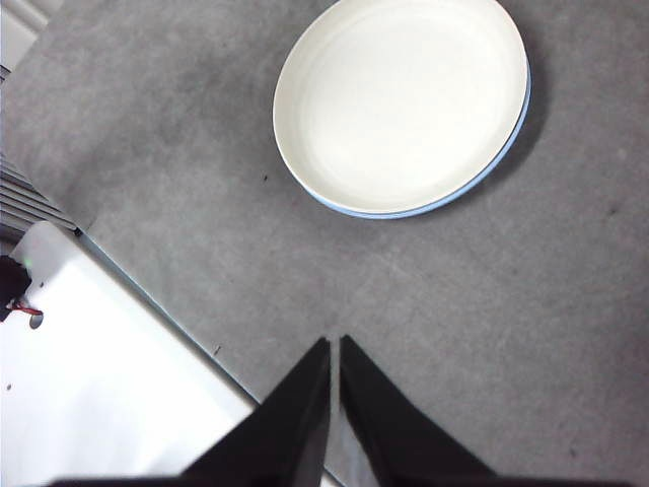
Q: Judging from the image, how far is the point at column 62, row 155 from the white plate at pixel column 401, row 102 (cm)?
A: 41.4 centimeters
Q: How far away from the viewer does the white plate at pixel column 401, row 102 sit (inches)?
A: 15.2 inches
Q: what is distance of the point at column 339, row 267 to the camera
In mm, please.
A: 368 millimeters
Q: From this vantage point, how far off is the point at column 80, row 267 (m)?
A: 0.474 meters
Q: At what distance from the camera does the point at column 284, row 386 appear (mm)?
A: 94 millimeters
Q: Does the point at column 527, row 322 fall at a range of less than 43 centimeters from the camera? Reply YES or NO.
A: YES
